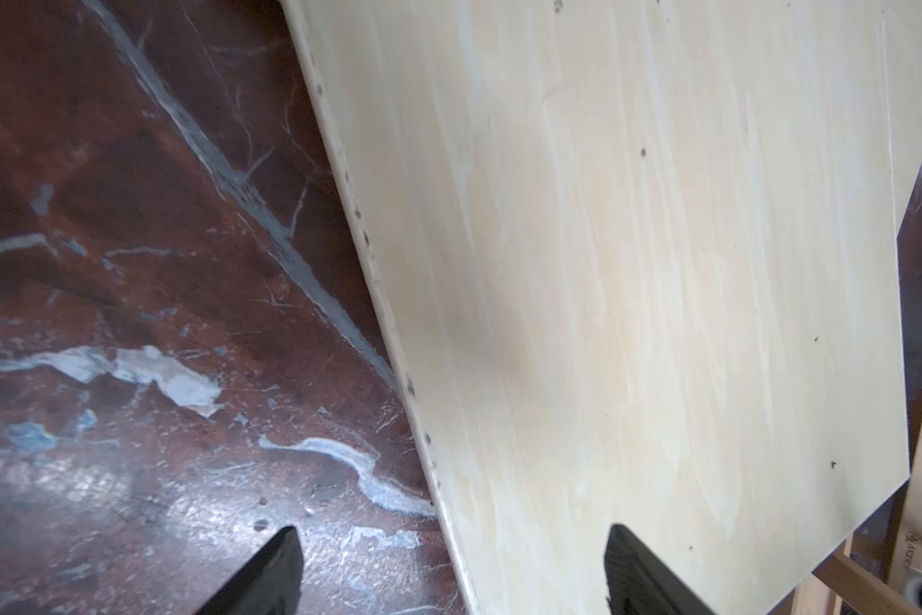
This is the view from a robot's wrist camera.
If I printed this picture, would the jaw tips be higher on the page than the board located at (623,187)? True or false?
false
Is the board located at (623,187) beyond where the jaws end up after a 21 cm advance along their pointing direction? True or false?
false
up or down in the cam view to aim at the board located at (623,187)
up
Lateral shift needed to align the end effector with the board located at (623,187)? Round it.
right 6 cm
